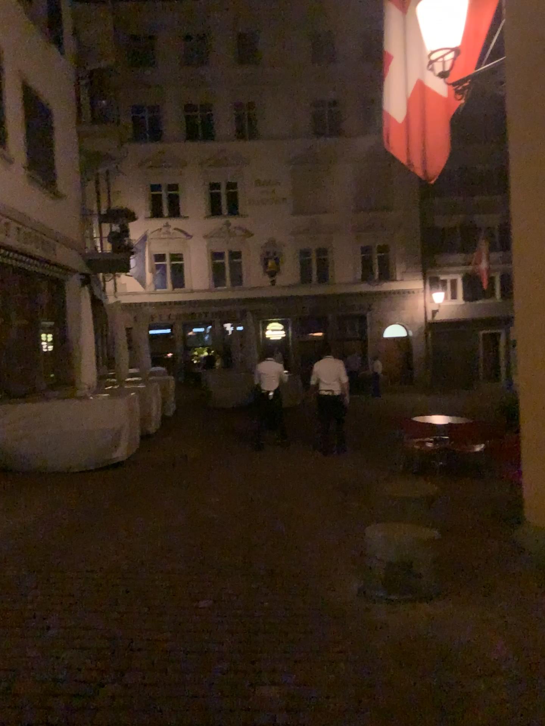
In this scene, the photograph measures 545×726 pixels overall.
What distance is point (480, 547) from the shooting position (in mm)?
4473

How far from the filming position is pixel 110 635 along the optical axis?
3.31m

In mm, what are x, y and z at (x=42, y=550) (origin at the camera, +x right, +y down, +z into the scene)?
(-1776, 1517, 4680)

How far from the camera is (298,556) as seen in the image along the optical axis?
4602mm

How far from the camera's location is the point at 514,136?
434cm

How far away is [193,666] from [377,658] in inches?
36.7

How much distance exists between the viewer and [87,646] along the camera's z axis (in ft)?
10.5

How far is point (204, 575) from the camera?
4188 millimetres

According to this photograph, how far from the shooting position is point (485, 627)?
3.33 m

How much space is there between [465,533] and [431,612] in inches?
54.3

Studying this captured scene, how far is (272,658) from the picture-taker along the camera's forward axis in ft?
10.2

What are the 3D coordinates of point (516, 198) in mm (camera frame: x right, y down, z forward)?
(1786, -1140, 4387)

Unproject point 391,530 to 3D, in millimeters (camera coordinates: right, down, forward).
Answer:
(812, 1184, 4066)

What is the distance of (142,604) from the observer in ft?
12.2
